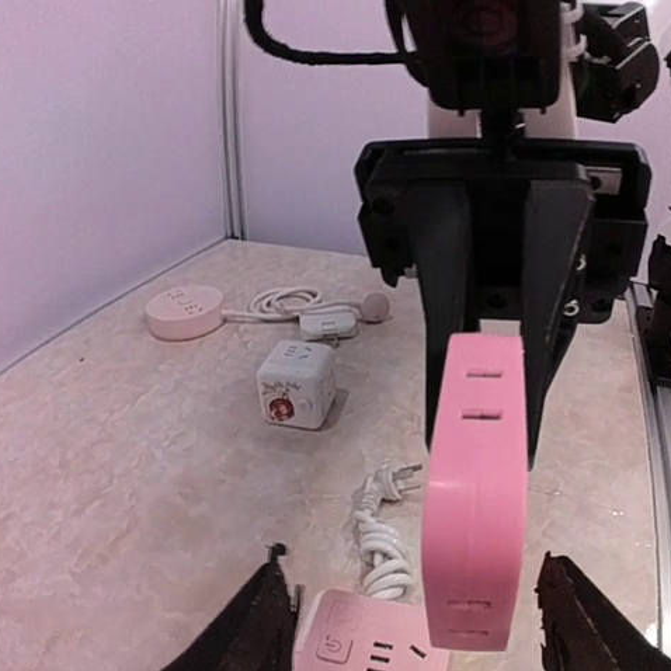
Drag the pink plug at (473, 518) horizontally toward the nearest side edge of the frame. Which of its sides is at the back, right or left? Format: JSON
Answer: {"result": "left"}
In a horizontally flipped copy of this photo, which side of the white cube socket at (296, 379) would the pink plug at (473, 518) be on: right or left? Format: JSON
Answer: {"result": "left"}
